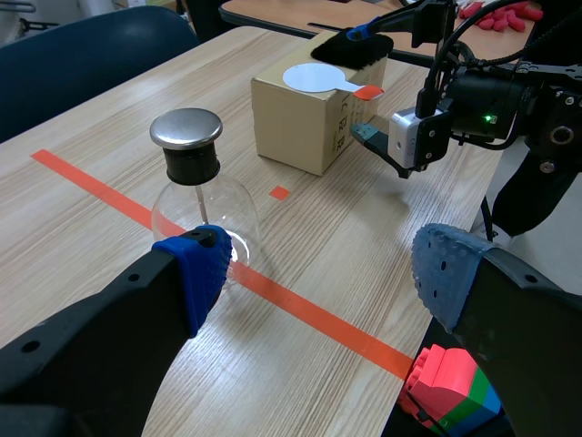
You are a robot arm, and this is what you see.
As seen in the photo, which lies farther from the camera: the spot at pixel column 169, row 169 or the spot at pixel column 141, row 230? the spot at pixel column 141, row 230
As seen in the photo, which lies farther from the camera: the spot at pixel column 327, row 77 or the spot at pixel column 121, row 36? the spot at pixel column 121, row 36
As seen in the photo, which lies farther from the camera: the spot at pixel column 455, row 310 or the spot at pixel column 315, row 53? the spot at pixel column 315, row 53
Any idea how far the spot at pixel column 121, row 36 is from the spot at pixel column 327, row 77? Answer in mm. approximately 464 millimetres
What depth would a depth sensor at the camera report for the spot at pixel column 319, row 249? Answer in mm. approximately 366 millimetres
